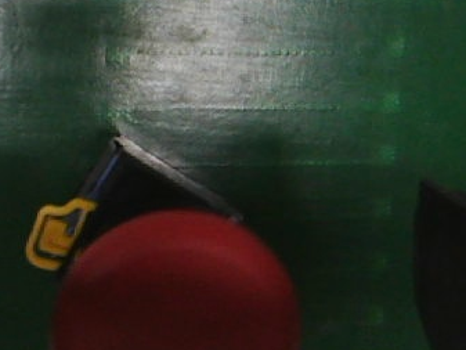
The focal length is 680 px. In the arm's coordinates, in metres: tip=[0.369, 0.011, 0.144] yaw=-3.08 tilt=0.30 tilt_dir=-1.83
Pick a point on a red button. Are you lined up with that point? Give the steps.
Red button: pixel (177, 323)
Spot straight below the gripper: (187, 261)
Gap right in the image ≈ -0.002 m
Gap up in the image ≈ -0.010 m
Image right, in the arm's axes = (cos(yaw), sin(yaw)) = (cos(-3.08), sin(-3.08)) = (-0.998, -0.062)
Image up, in the arm's axes = (-sin(yaw), cos(yaw)) = (0.062, -0.998)
Move = gap right × image right + gap up × image up = -0.002 × (-0.998, -0.062) + (-0.010) × (0.062, -0.998) = (0.001, 0.010) m
Goal = tip + move = (0.369, 0.011) + (0.001, 0.010) = (0.370, 0.021) m
Distance to move = √(0.001² + 0.010²) = 0.010 m
Lined up (within 0.02 m)? 0.010 < 0.02, so yes
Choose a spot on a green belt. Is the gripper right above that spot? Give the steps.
Green belt: pixel (235, 31)
Spot straight below the gripper: (187, 261)
Gap right in the image ≈ 0.017 m
Gap up in the image ≈ 0.043 m
Image right, in the arm's axes = (cos(yaw), sin(yaw)) = (cos(-3.08), sin(-3.08)) = (-0.998, -0.062)
Image up, in the arm's axes = (-sin(yaw), cos(yaw)) = (0.062, -0.998)
Move = gap right × image right + gap up × image up = 0.017 × (-0.998, -0.062) + 0.043 × (0.062, -0.998) = (-0.014, -0.044) m
Goal = tip + move = (0.369, 0.011) + (-0.014, -0.044) = (0.355, -0.033) m
Distance to move = √((-0.014)² + (-0.044)²) = 0.046 m
Lined up (within 0.02 m)? 0.046 ≥ 0.02, so no
